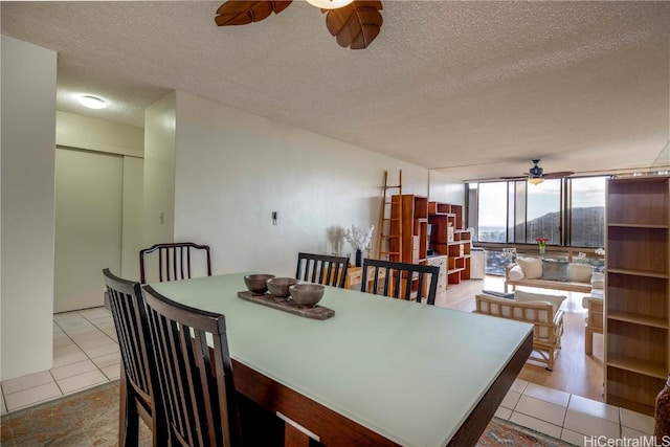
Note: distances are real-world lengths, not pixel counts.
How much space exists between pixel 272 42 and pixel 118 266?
3.71 m

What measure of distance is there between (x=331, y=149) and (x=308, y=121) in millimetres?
805

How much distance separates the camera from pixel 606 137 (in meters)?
4.17

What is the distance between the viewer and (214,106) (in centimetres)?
321

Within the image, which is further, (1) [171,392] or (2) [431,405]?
(1) [171,392]

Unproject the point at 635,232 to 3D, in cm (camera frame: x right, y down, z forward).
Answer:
(228, 7, 243)

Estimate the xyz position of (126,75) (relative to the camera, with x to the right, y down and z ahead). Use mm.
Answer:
(-1728, -1222, 2664)

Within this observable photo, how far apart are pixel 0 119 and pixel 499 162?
6.58m

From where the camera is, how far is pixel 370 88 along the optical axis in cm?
281

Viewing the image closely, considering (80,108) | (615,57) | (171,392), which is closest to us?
(171,392)

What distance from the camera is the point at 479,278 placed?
7645 millimetres

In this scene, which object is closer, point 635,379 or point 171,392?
point 171,392

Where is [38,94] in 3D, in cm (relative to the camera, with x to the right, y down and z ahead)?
(-212, -92, 230)

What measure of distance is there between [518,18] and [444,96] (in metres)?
1.16

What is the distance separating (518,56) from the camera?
2.22 m

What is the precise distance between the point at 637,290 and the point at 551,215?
19.9ft

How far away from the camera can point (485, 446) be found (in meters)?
1.71

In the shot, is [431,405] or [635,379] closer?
[431,405]

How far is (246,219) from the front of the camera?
350 cm

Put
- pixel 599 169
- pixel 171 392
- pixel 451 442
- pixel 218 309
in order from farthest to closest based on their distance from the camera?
pixel 599 169, pixel 218 309, pixel 171 392, pixel 451 442

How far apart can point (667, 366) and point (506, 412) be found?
1294 mm

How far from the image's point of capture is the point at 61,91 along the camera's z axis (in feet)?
10.00

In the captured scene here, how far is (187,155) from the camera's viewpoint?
3.01m
